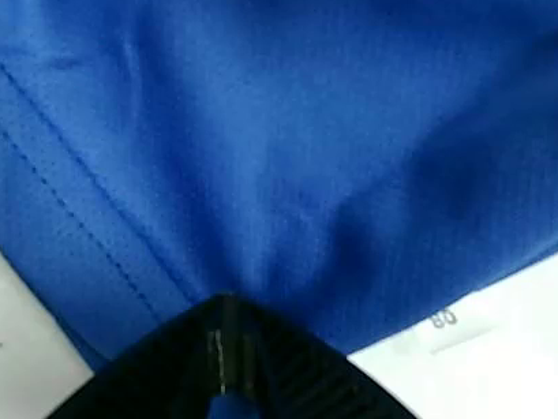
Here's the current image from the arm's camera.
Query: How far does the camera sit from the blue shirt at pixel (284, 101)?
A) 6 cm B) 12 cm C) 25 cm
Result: B
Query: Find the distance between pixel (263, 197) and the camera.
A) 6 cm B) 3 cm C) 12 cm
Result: C
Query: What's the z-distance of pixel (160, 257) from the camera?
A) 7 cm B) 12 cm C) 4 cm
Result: B
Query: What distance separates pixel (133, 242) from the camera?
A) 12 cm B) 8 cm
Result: A
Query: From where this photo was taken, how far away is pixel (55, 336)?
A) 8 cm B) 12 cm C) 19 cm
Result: B
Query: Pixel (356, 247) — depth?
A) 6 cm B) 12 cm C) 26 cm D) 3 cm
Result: B
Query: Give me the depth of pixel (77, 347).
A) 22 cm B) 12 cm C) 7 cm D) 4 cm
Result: B
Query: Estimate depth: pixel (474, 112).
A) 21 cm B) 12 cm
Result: B
